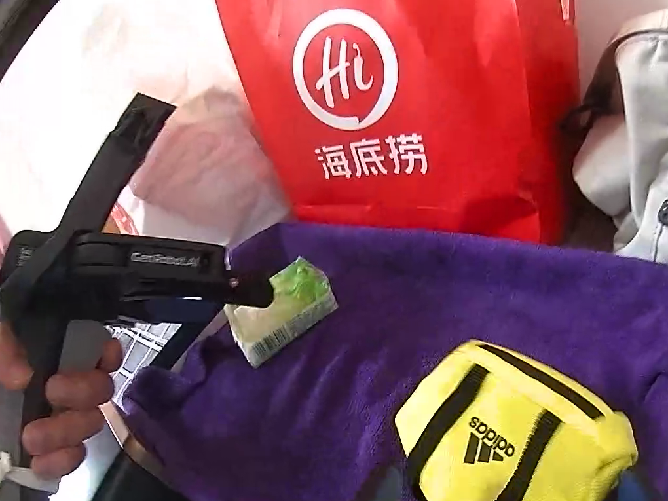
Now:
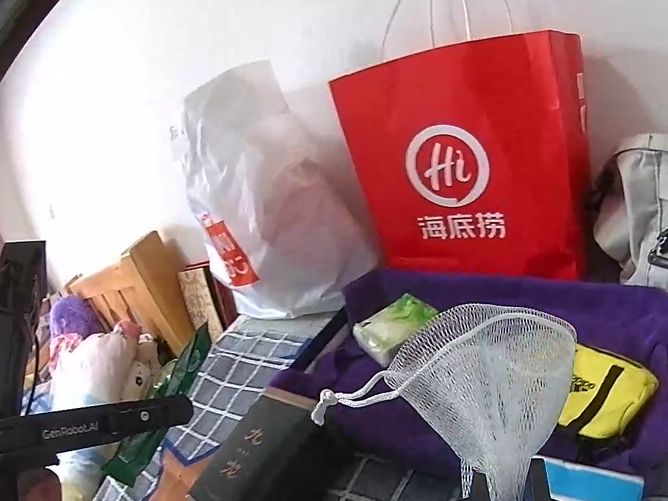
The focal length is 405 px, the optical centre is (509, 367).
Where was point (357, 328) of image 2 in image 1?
[229, 311]
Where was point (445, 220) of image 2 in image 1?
[346, 150]
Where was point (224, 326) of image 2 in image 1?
hidden
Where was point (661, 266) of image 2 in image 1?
out of view
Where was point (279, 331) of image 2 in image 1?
hidden
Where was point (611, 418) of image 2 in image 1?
out of view
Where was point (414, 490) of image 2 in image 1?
out of view
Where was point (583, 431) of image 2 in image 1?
out of view
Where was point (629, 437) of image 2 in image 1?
out of view
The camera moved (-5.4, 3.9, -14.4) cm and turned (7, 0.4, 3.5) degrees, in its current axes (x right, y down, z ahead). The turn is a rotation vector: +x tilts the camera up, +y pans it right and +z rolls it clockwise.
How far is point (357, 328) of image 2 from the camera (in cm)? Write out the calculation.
In image 1: (229, 311)
Lens distortion: too large to triangulate
Estimated depth ~ 37.6 cm
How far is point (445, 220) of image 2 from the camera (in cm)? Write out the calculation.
In image 1: (346, 150)
Lens distortion: too large to triangulate
Estimated depth ~ 38.8 cm
